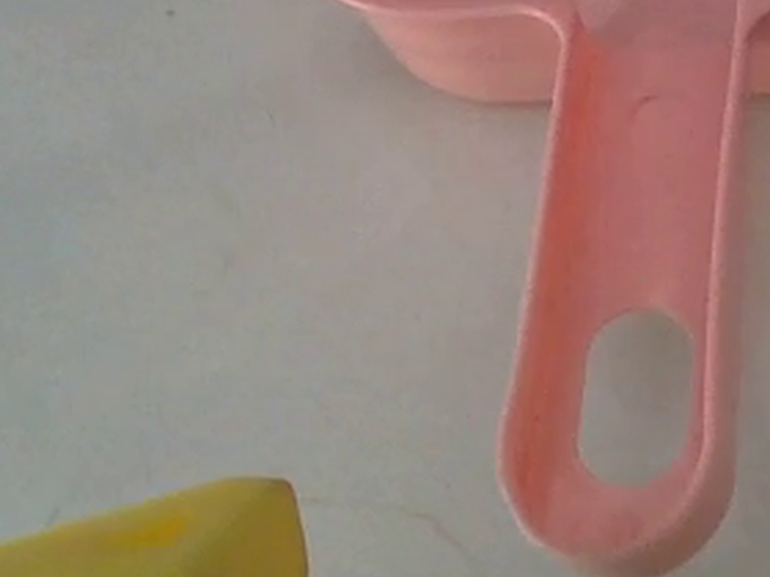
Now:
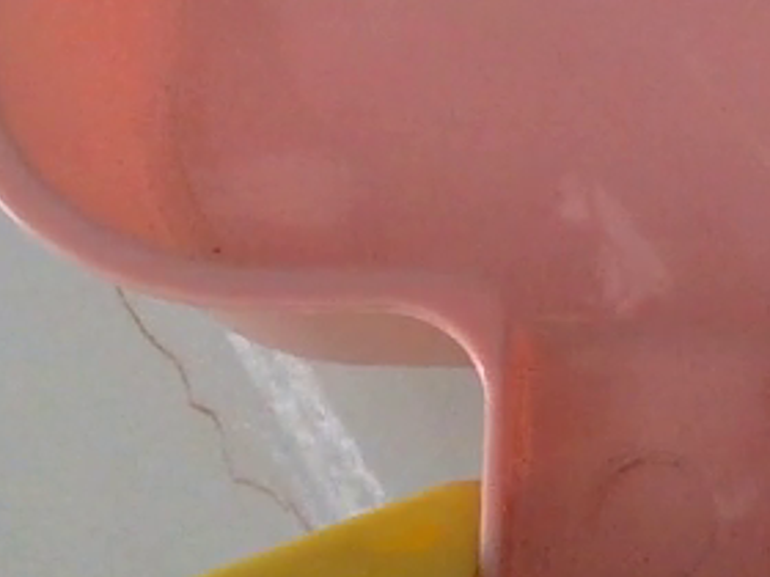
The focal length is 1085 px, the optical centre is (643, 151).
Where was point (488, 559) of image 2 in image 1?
moved
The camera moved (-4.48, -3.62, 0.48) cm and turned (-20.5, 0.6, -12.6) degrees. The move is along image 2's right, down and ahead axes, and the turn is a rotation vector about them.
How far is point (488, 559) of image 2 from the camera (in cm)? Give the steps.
Match in image 1: it moved, so can't triangulate
Depth ≈ 7.5 cm
